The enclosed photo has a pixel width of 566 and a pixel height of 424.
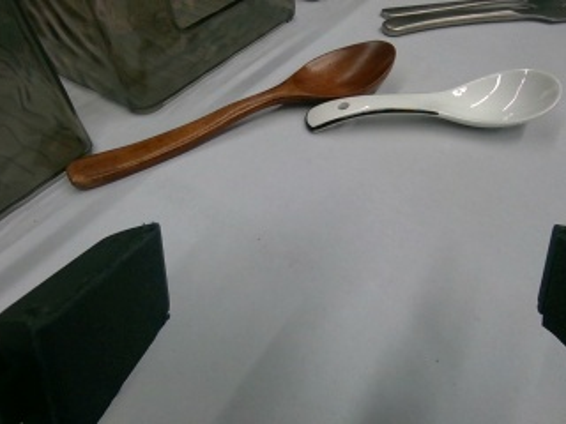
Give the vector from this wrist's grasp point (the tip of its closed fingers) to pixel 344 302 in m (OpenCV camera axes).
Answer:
(0.003, 0.026, 0.029)

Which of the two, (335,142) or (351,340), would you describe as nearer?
(351,340)

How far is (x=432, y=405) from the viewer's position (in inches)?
4.63

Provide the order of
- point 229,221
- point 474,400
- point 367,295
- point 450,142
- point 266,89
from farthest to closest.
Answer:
1. point 266,89
2. point 450,142
3. point 229,221
4. point 367,295
5. point 474,400

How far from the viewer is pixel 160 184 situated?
0.180 m

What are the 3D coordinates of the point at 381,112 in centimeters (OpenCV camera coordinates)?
(5.1, -5.1, 19.3)

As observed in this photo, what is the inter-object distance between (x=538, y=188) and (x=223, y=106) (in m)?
0.161

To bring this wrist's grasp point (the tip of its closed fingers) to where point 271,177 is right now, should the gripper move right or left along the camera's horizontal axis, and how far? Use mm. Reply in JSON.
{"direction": "left", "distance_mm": 25}

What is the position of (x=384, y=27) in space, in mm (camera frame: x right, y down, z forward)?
(72, -131, 266)

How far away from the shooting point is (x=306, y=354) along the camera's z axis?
5.11 inches

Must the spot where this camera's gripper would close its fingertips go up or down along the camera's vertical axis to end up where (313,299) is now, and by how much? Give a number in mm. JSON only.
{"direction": "down", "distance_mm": 25}

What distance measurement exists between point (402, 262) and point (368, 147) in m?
0.069

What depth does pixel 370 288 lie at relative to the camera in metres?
0.144

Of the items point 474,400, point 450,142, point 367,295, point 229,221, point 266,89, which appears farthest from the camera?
point 266,89

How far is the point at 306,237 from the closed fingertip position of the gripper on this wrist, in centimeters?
4.9

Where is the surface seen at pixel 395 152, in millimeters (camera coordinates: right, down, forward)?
(57, -30, 191)

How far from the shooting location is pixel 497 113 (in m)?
0.190

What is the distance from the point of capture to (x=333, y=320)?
0.137m

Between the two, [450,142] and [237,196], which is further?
[450,142]

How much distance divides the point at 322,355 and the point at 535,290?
87 millimetres

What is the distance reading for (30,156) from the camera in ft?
0.558

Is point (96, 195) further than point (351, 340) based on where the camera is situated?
Yes

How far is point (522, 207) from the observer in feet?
0.547

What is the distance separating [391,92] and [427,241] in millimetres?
107

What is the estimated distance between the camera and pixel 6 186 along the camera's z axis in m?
0.167

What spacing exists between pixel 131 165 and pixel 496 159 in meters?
0.178

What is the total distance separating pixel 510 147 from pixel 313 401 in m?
0.162
